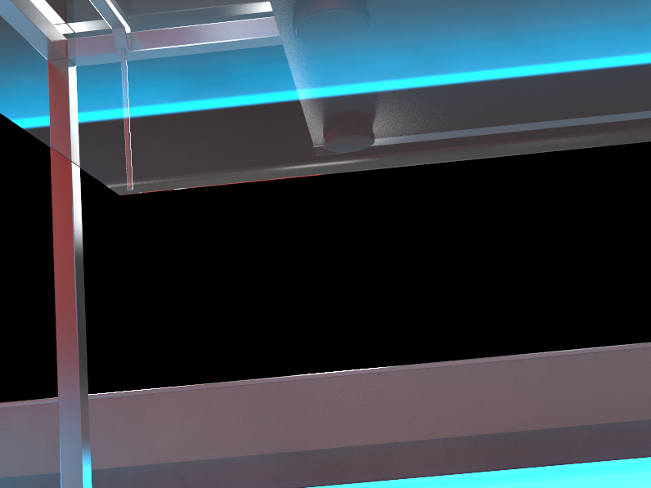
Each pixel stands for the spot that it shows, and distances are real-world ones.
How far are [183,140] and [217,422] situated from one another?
0.92 meters

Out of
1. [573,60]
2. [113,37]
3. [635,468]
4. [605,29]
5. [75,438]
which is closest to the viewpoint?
[113,37]

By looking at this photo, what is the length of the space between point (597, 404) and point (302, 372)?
106 centimetres

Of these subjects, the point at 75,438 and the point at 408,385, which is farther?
the point at 408,385

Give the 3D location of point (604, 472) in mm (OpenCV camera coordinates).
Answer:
(567, 465, 1438)

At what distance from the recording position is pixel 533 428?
1.44 m

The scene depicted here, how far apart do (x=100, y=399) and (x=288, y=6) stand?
123 cm

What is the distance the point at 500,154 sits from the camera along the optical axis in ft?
2.75

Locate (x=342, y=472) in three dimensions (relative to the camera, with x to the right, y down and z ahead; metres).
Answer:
(0.04, 0.53, 1.65)

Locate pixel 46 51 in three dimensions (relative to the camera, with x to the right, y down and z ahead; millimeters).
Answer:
(-191, -132, 509)

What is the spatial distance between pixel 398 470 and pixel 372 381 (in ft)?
0.95

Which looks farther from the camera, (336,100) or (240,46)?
(336,100)

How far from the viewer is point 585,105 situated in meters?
0.70

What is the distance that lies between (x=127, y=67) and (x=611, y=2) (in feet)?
1.14

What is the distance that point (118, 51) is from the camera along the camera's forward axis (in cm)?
52

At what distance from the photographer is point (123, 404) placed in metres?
1.51

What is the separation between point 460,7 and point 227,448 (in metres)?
1.18

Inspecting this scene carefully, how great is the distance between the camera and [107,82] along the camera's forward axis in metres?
0.57

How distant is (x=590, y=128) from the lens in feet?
2.52

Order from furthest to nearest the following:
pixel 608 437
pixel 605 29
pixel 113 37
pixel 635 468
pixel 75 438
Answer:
1. pixel 608 437
2. pixel 635 468
3. pixel 75 438
4. pixel 605 29
5. pixel 113 37

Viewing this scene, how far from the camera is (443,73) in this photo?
1.96 ft

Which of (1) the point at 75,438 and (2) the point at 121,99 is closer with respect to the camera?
(2) the point at 121,99

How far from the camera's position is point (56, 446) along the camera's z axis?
151cm
